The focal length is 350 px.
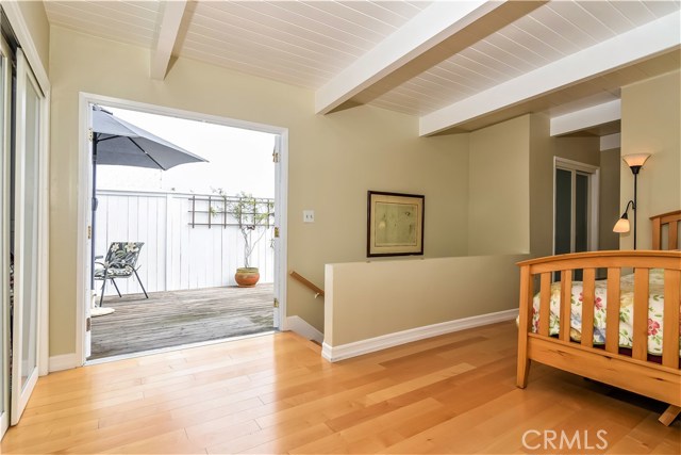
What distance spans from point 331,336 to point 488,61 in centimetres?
251

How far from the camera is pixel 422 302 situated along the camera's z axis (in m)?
3.16

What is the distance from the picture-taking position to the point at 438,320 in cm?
327

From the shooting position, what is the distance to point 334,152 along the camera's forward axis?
3596 mm

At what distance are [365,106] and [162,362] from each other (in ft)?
10.1

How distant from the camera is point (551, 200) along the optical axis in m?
4.26

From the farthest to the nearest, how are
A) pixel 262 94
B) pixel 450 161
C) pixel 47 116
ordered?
pixel 450 161 > pixel 262 94 > pixel 47 116

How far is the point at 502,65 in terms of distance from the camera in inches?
113

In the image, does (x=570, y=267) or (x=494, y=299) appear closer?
(x=570, y=267)

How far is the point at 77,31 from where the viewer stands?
2439mm

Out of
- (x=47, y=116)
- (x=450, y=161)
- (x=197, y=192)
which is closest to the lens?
(x=47, y=116)

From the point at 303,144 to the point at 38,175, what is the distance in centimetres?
202

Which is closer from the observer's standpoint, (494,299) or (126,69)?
(126,69)

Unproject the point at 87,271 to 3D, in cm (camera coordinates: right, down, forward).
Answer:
(-184, 32, 253)

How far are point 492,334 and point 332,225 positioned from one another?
6.05 feet

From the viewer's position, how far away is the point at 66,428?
1.69 meters

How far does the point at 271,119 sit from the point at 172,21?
1.25m

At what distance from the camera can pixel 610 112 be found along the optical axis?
148 inches

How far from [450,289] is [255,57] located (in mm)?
2684

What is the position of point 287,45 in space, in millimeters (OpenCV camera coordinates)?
(-396, -1367, 2617)

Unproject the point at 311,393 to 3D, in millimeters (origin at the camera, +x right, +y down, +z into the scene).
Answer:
(-174, 988, 2072)

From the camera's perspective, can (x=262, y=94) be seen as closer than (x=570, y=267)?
No

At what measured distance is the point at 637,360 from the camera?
1677 millimetres
